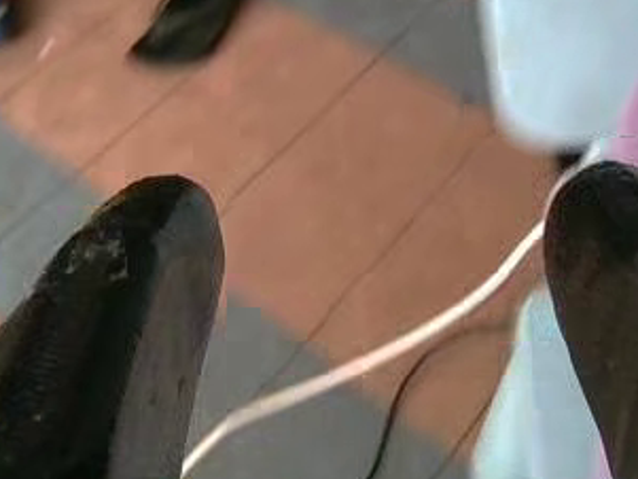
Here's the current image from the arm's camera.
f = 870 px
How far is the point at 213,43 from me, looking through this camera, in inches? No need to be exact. 44 inches.
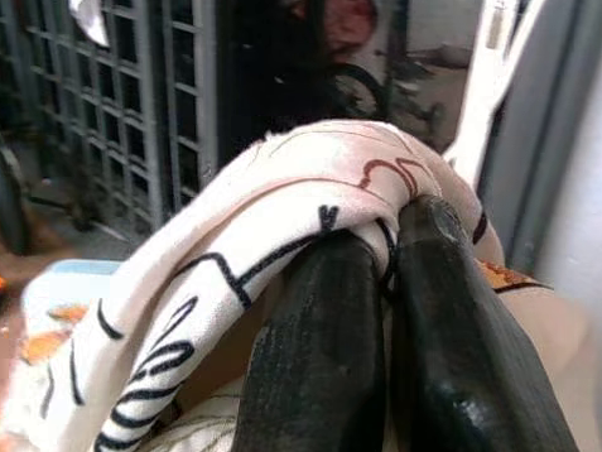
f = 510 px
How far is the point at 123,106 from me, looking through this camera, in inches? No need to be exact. 52 inches.
